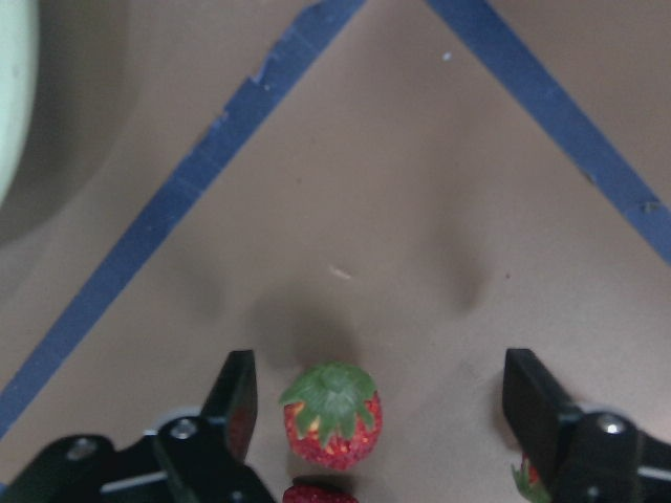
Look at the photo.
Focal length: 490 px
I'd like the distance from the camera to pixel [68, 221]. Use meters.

Maybe 0.139 m.

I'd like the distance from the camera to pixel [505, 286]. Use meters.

Maybe 0.150 m.

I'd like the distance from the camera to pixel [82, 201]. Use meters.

Maybe 0.136 m.

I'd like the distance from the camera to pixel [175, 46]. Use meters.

Maybe 0.119 m.

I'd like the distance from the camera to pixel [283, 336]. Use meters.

Maybe 0.159 m.

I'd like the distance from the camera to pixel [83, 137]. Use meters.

Maybe 0.128 m.

